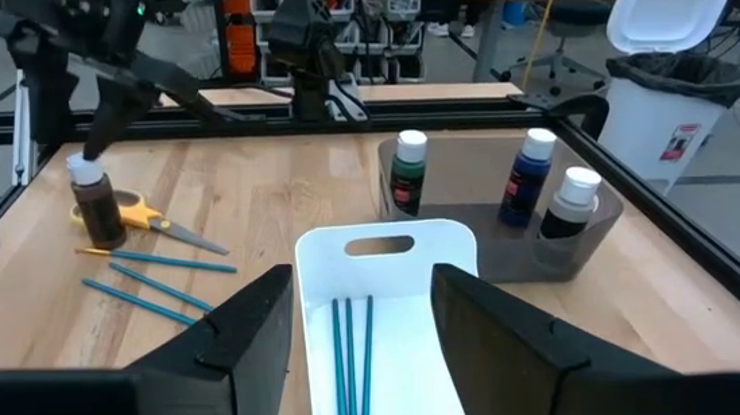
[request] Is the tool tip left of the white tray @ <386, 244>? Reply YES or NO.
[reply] YES
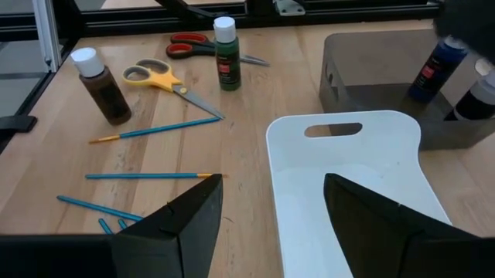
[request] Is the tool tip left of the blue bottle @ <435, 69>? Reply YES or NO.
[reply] YES
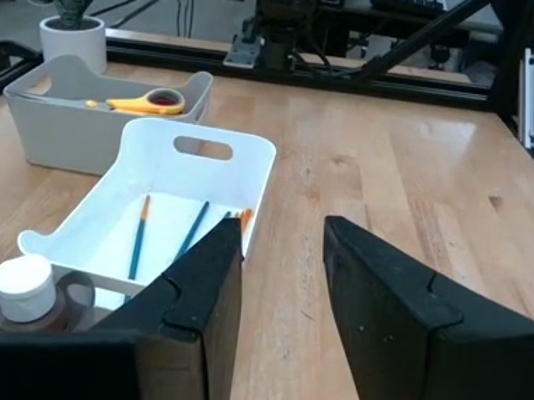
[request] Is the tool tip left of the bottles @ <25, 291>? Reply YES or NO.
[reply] NO
